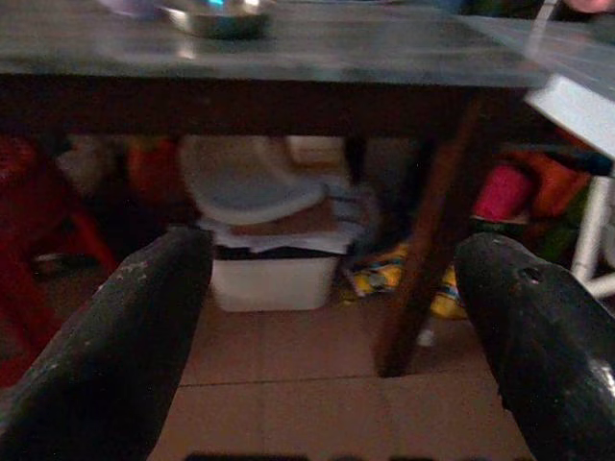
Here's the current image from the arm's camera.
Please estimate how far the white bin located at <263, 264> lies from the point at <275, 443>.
~36 centimetres
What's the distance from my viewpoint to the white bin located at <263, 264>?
~83 centimetres
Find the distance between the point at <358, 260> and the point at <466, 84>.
~58 centimetres
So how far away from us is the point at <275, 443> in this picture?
~77 centimetres
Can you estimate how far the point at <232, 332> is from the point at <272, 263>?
~25 centimetres
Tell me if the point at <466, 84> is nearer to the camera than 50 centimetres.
yep
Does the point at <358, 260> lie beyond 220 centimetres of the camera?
nope
